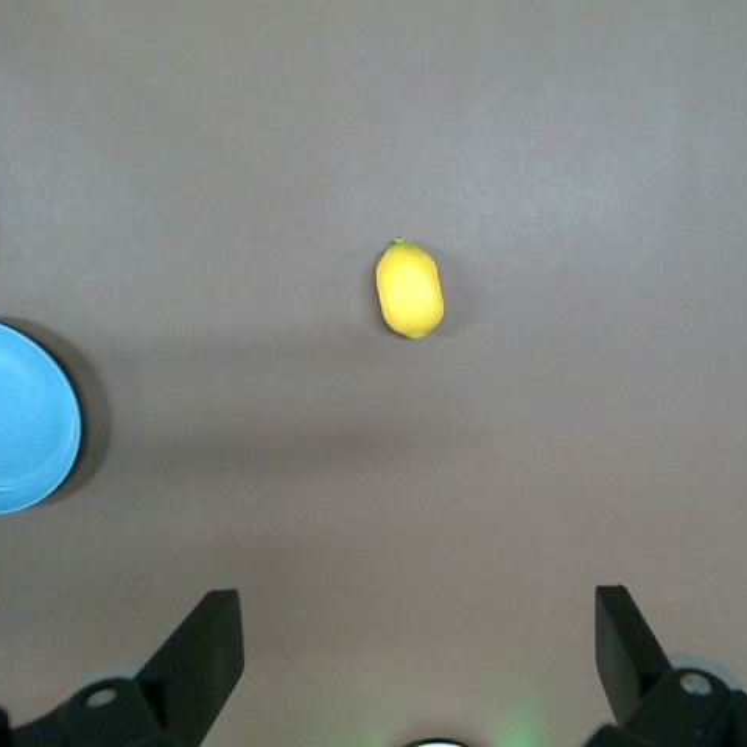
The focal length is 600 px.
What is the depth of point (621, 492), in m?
0.638
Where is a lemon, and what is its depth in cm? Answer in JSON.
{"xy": [410, 288], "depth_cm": 52.8}
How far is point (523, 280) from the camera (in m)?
0.589
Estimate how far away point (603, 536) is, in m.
0.648
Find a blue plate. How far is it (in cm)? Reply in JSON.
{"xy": [17, 405], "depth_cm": 58.9}
